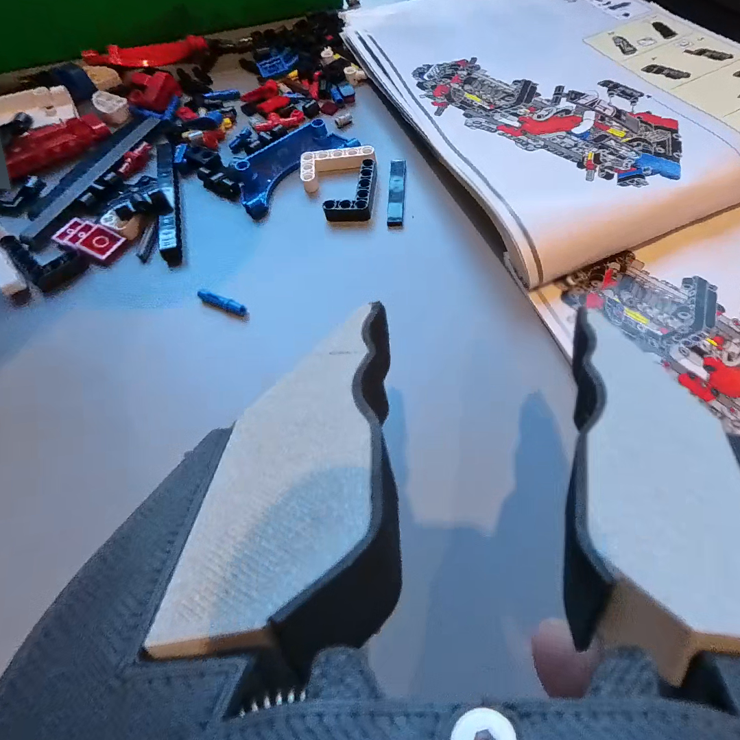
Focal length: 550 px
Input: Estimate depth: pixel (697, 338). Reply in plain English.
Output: Pixel (697, 338) has a depth from the camera of 0.214 meters.
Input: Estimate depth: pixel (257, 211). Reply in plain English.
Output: Pixel (257, 211) has a depth from the camera of 0.300 meters.
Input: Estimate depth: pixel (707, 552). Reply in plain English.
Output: Pixel (707, 552) has a depth from the camera of 0.065 meters.
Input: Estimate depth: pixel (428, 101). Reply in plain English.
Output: Pixel (428, 101) has a depth from the camera of 0.306 meters.
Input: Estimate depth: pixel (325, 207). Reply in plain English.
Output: Pixel (325, 207) has a depth from the camera of 0.288 meters.
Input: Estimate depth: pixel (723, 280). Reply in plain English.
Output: Pixel (723, 280) has a depth from the camera of 0.226 meters.
